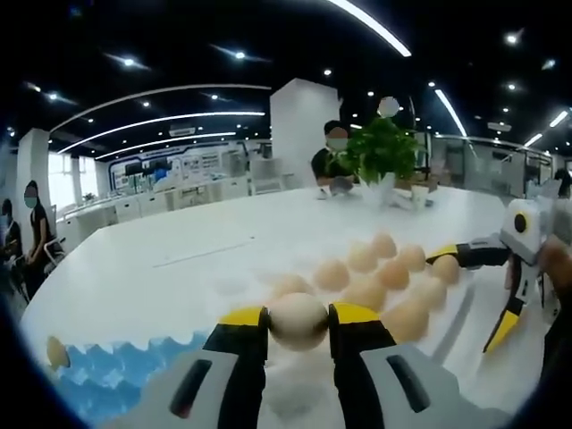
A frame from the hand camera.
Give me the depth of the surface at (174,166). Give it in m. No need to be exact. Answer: That's 4.31 m.
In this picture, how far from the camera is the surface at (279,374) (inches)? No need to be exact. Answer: The depth is 4 in.
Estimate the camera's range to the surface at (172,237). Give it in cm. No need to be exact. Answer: Approximately 46 cm.
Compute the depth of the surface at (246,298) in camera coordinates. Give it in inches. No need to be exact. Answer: Roughly 7 in from the viewpoint.
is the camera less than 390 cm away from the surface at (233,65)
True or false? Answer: true
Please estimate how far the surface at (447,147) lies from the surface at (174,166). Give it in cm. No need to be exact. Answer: Roughly 765 cm.
